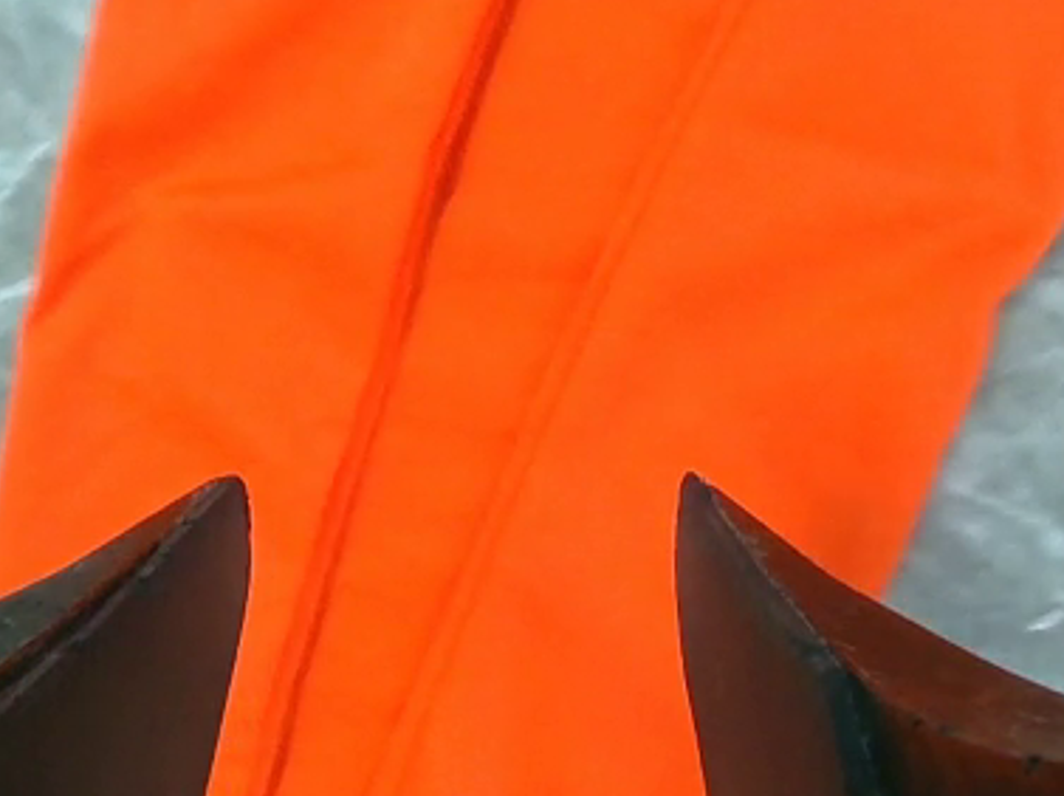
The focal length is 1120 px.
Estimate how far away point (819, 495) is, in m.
0.275
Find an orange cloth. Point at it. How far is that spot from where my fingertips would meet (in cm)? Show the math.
Where the fingertips would meet: pixel (456, 508), depth ≈ 14.9 cm
Orange cloth: pixel (596, 94), depth ≈ 26.8 cm
Forward = object depth − fingertip depth = 26.8 − 14.9 = 11.9 cm
Right of the fingertips ≈ 3.0 cm
Down from the fingertips ≈ -8.5 cm
Straight-line distance = √(forward² + right² + down²) = √(11.9² + 3.0² + (-8.5)²) = 14.9 cm
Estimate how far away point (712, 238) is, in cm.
26.9
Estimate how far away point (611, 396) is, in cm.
28.2
